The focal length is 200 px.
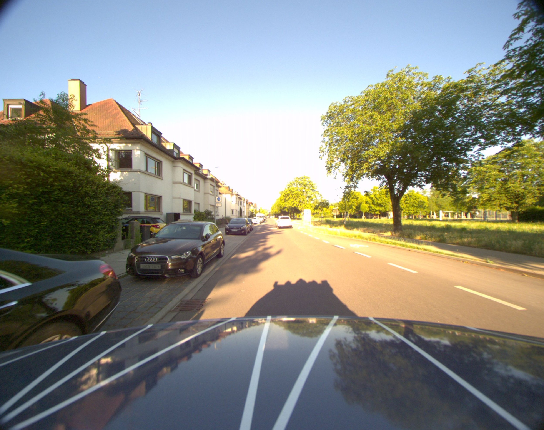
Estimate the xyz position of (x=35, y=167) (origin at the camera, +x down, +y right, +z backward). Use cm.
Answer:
(-123, -609, -504)

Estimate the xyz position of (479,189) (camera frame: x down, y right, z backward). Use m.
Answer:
(-3.56, 29.16, -28.12)

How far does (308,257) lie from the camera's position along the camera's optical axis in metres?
7.97

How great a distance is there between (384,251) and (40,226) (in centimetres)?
1162

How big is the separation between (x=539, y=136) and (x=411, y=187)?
6.67m

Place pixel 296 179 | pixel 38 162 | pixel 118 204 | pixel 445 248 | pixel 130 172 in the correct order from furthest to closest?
pixel 296 179 → pixel 130 172 → pixel 445 248 → pixel 118 204 → pixel 38 162

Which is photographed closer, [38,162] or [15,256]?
[15,256]

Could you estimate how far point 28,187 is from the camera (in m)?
4.81

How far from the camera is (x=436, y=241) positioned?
33.0 feet

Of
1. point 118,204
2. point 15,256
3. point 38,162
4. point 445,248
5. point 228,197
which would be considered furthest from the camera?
point 228,197

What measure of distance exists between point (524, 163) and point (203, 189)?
4047 cm

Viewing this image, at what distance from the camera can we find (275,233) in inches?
761

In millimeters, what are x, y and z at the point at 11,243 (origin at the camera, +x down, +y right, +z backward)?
(653, -6086, -4539)

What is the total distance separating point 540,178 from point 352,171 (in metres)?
27.4

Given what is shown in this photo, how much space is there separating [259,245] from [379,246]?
20.6ft

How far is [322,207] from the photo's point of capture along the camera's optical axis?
34.7 meters

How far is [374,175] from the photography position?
14.3 metres

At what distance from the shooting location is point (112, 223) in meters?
7.56

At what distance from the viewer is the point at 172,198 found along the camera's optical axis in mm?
18771

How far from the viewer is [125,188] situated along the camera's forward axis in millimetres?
13798

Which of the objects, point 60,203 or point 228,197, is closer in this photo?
point 60,203

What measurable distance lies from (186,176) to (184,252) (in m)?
19.5

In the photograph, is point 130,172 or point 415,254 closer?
point 415,254
